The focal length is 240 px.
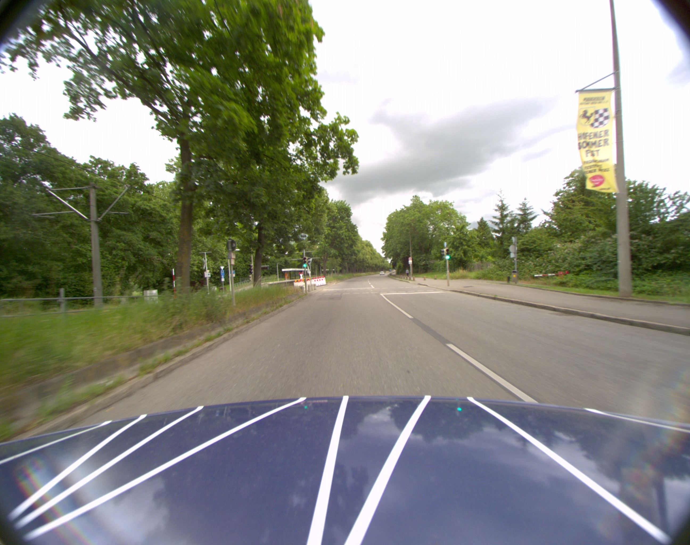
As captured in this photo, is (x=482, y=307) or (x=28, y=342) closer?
(x=28, y=342)

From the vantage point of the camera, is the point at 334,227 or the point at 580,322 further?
the point at 334,227

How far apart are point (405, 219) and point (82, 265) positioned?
45.3m

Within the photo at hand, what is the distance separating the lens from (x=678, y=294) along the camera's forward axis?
510 inches

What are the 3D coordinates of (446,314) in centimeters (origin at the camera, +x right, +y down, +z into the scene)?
(385, 151, 937)

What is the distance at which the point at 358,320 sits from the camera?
8910 mm

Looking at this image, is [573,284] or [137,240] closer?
[573,284]

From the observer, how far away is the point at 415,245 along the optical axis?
4938 centimetres

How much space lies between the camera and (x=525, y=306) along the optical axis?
9798 mm

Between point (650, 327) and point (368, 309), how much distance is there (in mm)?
8533

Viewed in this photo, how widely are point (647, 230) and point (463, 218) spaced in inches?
1296

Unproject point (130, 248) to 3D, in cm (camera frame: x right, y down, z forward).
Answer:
(-2072, -257, 2322)

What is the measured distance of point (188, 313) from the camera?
220 inches

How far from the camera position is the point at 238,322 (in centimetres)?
757

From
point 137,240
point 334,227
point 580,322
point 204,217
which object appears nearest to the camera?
point 580,322

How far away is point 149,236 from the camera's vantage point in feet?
88.8

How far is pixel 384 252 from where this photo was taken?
2858 inches

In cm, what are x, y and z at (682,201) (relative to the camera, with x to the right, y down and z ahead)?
(2079, -458, 1497)

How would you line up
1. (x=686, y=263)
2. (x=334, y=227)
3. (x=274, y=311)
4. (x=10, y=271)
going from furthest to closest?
(x=334, y=227), (x=10, y=271), (x=686, y=263), (x=274, y=311)

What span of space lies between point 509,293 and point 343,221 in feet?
106

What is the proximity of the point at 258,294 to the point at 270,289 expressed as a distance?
1718mm

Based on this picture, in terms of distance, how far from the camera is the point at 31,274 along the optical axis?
16021 millimetres

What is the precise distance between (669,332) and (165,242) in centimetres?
3601
